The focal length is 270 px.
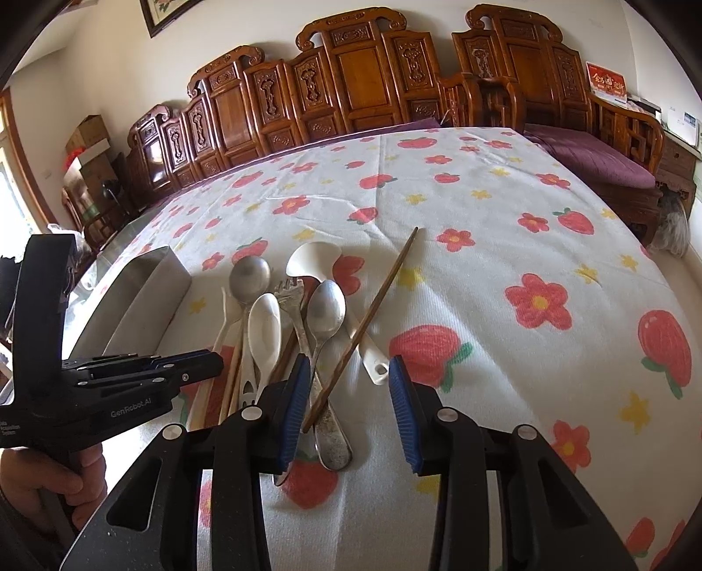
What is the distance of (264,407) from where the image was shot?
0.08 metres

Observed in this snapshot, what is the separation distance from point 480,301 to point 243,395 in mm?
183

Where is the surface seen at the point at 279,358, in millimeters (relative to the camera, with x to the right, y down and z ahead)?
(-50, 44, 187)

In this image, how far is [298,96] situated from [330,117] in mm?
197

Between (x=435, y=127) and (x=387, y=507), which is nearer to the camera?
(x=387, y=507)

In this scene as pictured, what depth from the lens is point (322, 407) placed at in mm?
151

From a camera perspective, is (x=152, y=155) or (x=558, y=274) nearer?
(x=558, y=274)

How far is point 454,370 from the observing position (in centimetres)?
15.2

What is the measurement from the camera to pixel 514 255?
0.663ft

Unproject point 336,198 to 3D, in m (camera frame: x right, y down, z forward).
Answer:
(-0.018, -0.131, 0.347)

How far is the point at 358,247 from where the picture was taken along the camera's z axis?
0.26 m

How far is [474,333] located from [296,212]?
0.28m

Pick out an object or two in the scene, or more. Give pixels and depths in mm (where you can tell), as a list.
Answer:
- tablecloth [504, 229]: 228 mm
- purple-cushioned bench [592, 153]
- brown chopstick [368, 316]: 190 mm

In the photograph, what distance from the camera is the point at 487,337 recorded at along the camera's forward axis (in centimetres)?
16.0

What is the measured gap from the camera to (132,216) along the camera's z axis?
1.38 m

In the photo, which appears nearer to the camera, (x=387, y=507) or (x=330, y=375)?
(x=387, y=507)

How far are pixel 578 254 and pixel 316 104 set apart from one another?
4.130 ft

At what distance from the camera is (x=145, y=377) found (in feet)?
0.37
